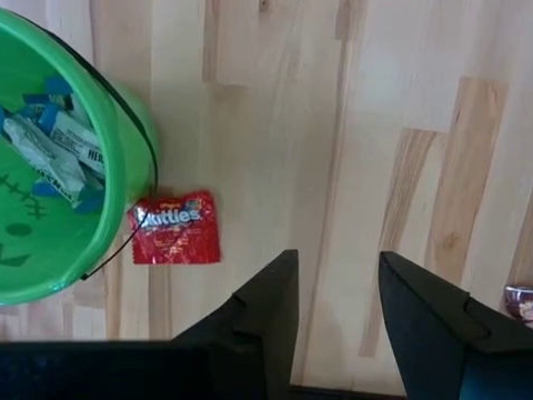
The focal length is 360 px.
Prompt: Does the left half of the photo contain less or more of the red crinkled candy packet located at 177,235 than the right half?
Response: more

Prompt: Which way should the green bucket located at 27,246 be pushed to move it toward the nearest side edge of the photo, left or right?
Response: left

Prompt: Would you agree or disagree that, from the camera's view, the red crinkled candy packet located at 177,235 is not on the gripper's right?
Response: agree

